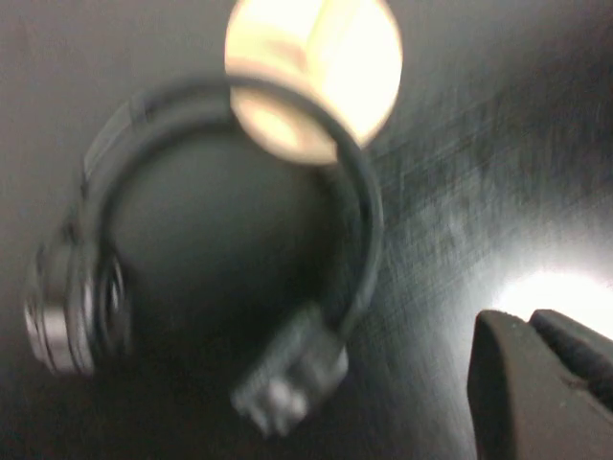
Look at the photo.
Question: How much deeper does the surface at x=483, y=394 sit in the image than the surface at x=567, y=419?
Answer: 3 cm

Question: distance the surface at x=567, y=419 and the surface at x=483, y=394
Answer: 3 cm

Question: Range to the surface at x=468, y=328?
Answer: 30 cm

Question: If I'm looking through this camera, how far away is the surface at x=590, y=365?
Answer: 9 cm

